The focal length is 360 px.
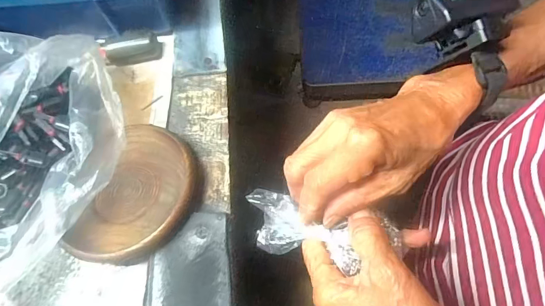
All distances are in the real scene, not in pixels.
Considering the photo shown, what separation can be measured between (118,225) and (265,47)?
2.984 feet

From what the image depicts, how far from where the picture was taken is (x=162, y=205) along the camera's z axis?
282mm

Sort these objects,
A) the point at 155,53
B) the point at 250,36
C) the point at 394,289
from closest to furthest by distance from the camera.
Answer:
1. the point at 394,289
2. the point at 155,53
3. the point at 250,36

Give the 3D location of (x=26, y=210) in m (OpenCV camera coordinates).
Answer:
(-0.201, 0.047, 0.294)

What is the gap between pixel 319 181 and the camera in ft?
0.724

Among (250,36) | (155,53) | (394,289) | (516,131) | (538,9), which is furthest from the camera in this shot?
(250,36)

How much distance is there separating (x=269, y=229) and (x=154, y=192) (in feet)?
0.324

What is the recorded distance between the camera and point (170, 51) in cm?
35.9

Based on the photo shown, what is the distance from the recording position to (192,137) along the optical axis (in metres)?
0.325

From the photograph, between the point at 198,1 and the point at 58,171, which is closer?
the point at 58,171

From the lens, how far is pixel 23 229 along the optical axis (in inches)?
10.89

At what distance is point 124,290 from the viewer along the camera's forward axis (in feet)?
0.886

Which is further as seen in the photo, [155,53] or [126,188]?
[155,53]

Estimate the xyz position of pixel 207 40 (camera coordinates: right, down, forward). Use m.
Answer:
(-0.066, -0.113, 0.361)

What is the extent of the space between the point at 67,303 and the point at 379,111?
26.3cm

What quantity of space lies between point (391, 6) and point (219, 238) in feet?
3.323

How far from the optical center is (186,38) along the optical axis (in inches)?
14.34

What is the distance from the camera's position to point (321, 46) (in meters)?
1.064

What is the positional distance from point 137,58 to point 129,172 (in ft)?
0.397

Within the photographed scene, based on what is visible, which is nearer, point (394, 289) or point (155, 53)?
point (394, 289)

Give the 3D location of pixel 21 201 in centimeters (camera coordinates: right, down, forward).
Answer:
(-20.6, 4.0, 29.7)

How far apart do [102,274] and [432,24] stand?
30.0 centimetres

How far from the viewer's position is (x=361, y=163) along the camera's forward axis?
0.681ft
